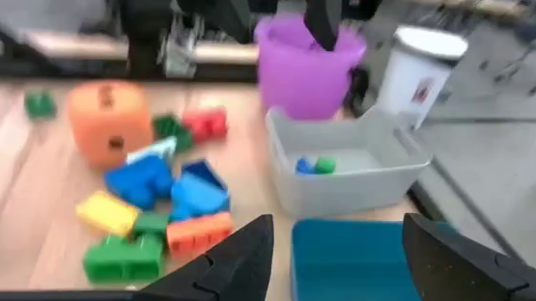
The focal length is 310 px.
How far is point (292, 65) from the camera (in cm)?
45.4
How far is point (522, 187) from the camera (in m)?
1.983
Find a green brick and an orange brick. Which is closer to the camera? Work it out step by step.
Green brick: at (119, 261), depth ≈ 28.1 cm
Orange brick: at (194, 233), depth ≈ 31.5 cm
Compare the depths: 28.1 < 31.5
Answer: green brick
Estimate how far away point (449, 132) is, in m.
2.342
